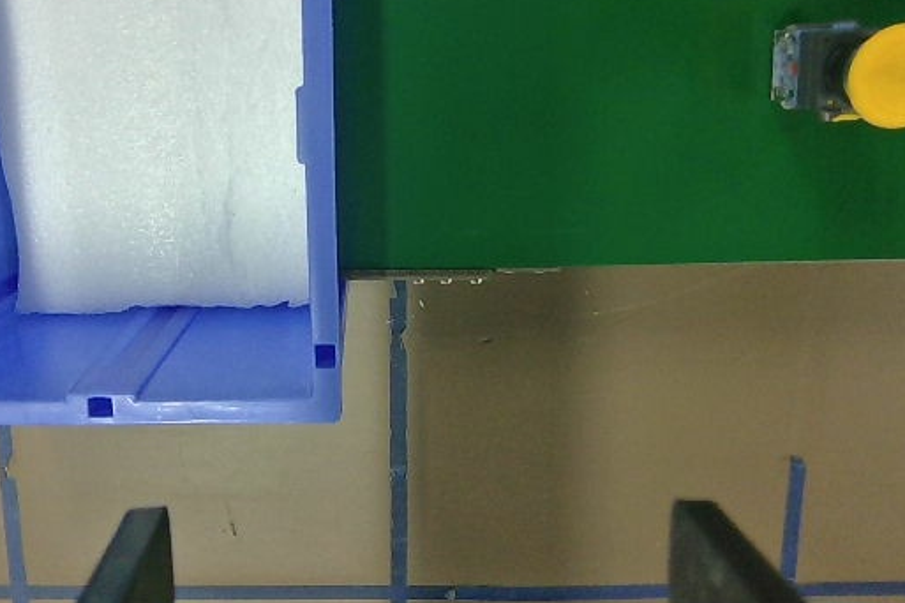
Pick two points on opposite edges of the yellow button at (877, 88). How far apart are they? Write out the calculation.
Real span ≈ 3.5 cm
Edge pixels: (877, 32), (877, 126)
Span in the image = 126 − 32 = 94 px
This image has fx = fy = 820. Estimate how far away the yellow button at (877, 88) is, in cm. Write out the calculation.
Distance = focal length × real span ÷ span in the image = 820 × 3.5 ÷ 94 = 30.5 cm
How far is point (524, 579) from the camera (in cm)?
51.1
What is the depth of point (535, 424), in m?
0.490
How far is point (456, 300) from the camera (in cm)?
47.6
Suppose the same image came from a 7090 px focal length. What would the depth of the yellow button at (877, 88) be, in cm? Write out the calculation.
Distance = focal length × real span ÷ span in the image = 7090 × 3.5 ÷ 94 = 264.0 cm
